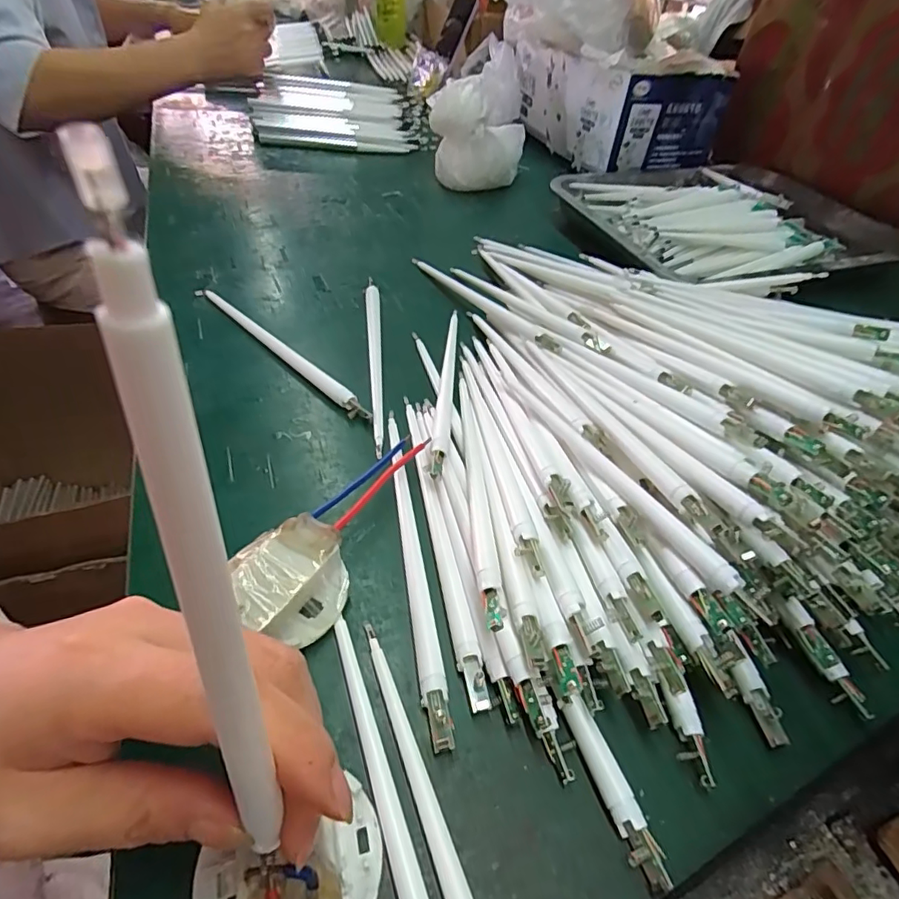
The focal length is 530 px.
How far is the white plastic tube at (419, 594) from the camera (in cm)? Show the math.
Endpoints: (397, 470), (443, 751)
Real span ≈ 14.9 cm
Span in pixels = √((443 - 397)² + (751 - 470)²) = 285 px
Depth = focal length · real span / span in pixels = 530 · 14.9 / 285 = 27.7 cm
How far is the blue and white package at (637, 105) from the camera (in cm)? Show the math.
Endpoints: (514, 51), (731, 90)
Real span ≈ 30.4 cm
Span in pixels = √((731 - 514)² + (90 - 51)²) = 220 px
Depth = focal length · real span / span in pixels = 530 · 30.4 / 220 = 73.2 cm
